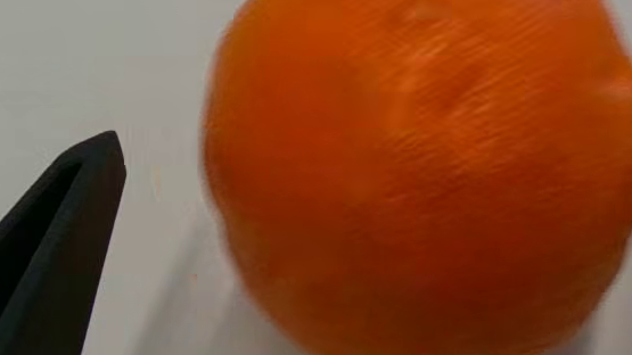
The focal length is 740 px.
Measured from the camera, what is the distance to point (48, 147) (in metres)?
0.18

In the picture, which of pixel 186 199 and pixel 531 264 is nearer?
pixel 531 264

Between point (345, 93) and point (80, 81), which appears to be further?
point (80, 81)

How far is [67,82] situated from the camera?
19.2 centimetres

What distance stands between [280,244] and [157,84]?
0.10m

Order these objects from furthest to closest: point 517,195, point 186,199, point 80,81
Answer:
1. point 80,81
2. point 186,199
3. point 517,195

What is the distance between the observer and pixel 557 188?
0.09 metres

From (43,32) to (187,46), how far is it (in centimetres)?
4.0

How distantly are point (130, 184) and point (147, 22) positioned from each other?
5.1 centimetres

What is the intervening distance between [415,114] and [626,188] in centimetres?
3.4

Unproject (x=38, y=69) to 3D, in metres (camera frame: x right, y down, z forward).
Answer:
(-0.072, -0.028, 0.195)

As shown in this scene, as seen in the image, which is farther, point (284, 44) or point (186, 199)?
point (186, 199)

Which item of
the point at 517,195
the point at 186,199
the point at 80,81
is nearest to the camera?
the point at 517,195

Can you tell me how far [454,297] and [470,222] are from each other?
1.1 cm

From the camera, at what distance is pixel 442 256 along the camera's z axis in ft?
0.31

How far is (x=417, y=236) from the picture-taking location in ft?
0.30

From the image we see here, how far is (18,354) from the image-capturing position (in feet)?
0.27

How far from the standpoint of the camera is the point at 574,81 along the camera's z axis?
0.10 metres

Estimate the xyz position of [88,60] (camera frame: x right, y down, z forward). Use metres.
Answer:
(-0.059, -0.030, 0.195)

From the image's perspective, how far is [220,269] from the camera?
0.16 meters

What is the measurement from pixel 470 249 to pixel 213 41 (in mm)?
121

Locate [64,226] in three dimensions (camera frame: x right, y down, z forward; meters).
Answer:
(-0.032, 0.006, 0.096)

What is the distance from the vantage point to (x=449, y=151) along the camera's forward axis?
91 millimetres
